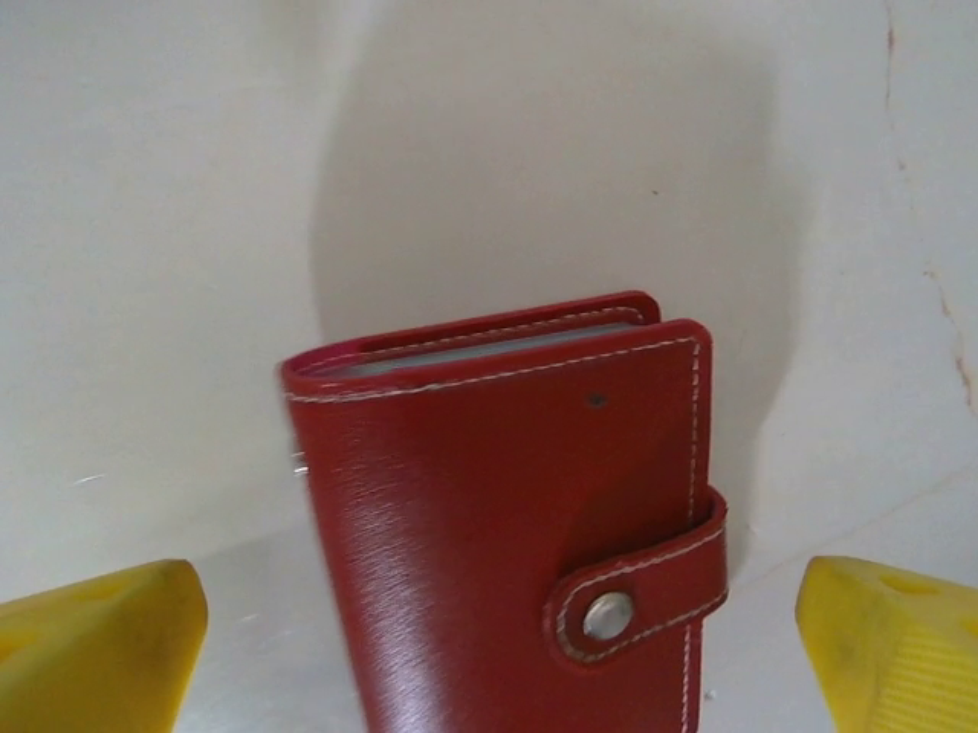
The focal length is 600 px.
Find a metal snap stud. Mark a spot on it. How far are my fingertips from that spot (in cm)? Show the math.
Where the fingertips would meet: at (499, 589), depth ≈ 9.4 cm
Metal snap stud: at (608, 616), depth ≈ 11.0 cm
Forward = object depth − fingertip depth = 11.0 − 9.4 = 1.6 cm
Right of the fingertips ≈ 2.0 cm
Down from the fingertips ≈ 1.1 cm
Distance = √(forward² + right² + down²) = √(1.6² + 2.0² + 1.1²) = 2.8 cm
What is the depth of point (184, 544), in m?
0.122
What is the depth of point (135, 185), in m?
0.100
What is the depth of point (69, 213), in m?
0.100
